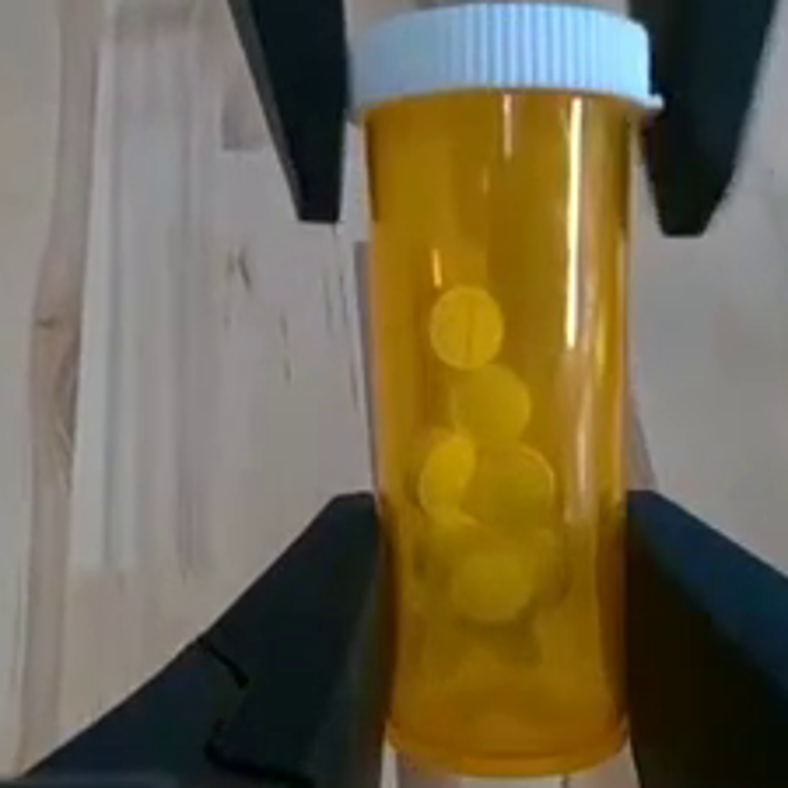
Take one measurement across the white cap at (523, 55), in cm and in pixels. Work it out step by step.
Physical size ≈ 2.6 cm
Opposite edges: (351, 60), (648, 53)
Size in the image = √((648 − 351)² + (60 − 53)²) = 297 px
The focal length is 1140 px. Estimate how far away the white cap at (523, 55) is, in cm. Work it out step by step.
Depth = focal length × physical size / size in the image = 1140 × 2.6 / 297 = 10.0 cm
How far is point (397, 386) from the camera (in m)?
0.098
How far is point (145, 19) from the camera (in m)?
0.429
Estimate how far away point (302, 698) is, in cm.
6.7
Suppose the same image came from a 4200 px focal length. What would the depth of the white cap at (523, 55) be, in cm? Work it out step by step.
Depth = focal length × physical size / size in the image = 4200 × 2.6 / 297 = 36.8 cm
